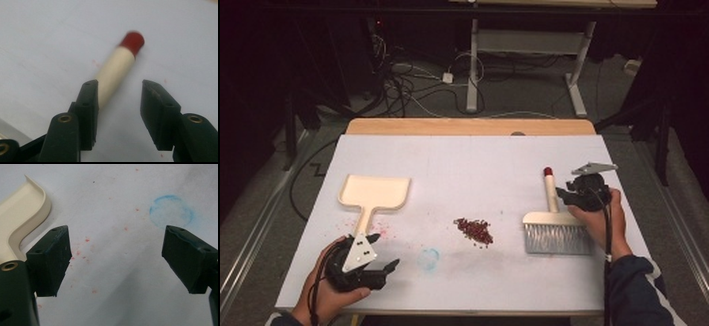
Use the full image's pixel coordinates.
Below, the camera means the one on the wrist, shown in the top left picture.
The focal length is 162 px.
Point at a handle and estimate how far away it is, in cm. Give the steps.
Pixel: (115, 72)
Endpoints: (106, 61), (125, 75)
Size in pixels = sqrt((125 - 106)^2 + (75 - 61)^2) = 24 px
Actual size ≈ 2.2 cm
Distance from the camera = focal length * actual size / size in pixels = 162 * 2.2 / 24 = 14.9 cm
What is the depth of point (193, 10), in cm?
22.1
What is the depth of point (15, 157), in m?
0.057
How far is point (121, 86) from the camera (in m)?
0.157
